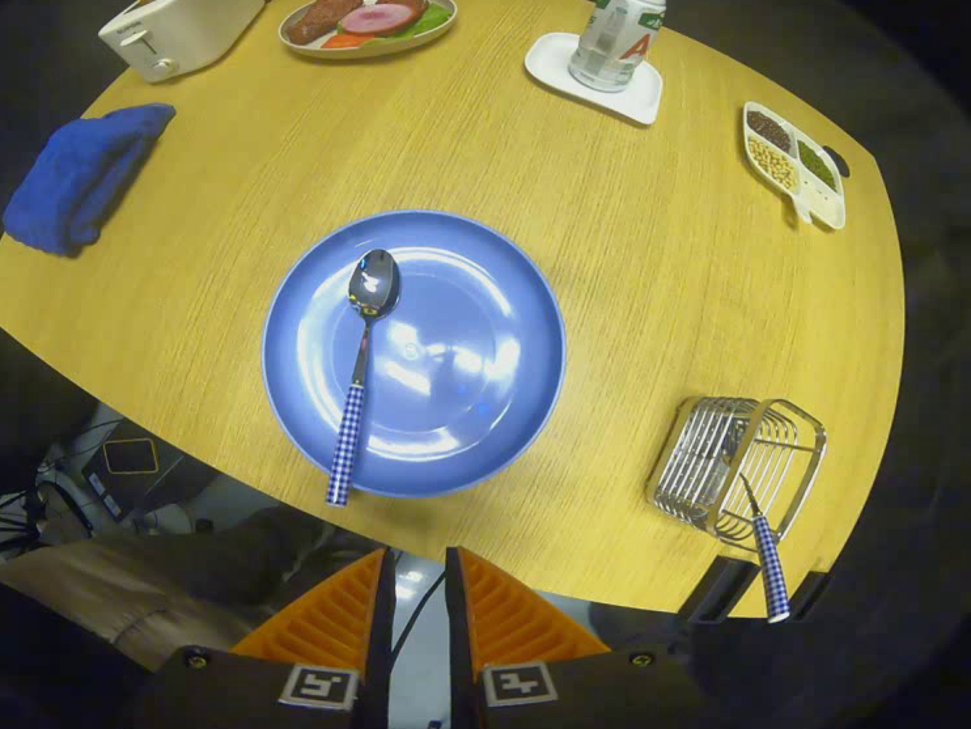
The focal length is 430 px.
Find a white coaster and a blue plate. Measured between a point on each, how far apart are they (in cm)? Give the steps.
White coaster: at (626, 102), depth ~ 29.1 cm
Blue plate: at (495, 293), depth ~ 29.3 cm
Offset in the image plane ~ 28.3 cm
Depth offset = 29.3 - 29.1 = 0.2 cm
Straight-line distance = sqrt(offset in the image plane**2 + depth offset**2) = sqrt(28.3**2 + 0.2**2) = 28.3 cm
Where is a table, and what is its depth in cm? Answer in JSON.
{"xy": [207, 241], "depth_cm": 31.3}
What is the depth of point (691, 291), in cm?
29.5
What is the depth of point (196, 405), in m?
0.311
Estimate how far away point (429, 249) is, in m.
0.293
